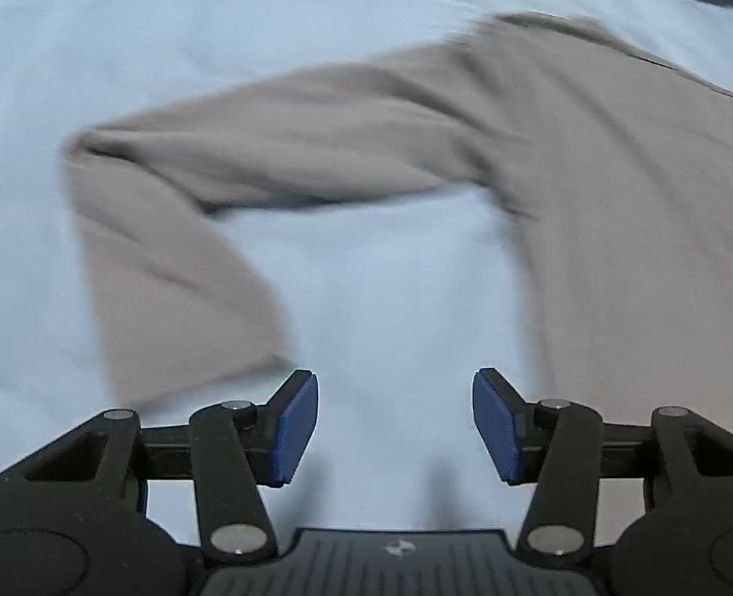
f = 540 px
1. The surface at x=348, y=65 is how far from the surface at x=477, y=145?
I get 100mm.
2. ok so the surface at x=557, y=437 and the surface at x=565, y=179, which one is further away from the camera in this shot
The surface at x=565, y=179, I'd say.
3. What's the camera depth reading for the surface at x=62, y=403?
245mm or so.
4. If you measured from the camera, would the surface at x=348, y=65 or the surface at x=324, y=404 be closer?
The surface at x=324, y=404, by the look of it.
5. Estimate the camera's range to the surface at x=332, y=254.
That's 286mm.
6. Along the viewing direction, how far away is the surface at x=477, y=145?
Close to 307mm.
